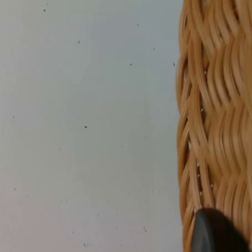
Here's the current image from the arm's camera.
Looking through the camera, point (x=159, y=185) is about 269 millimeters away.
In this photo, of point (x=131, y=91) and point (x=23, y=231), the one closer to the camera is point (x=23, y=231).
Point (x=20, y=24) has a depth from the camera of 251 millimeters.
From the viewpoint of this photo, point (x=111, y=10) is 288 millimeters away.
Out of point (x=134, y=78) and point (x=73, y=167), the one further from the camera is point (x=134, y=78).
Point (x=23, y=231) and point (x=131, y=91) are 135 millimeters apart.
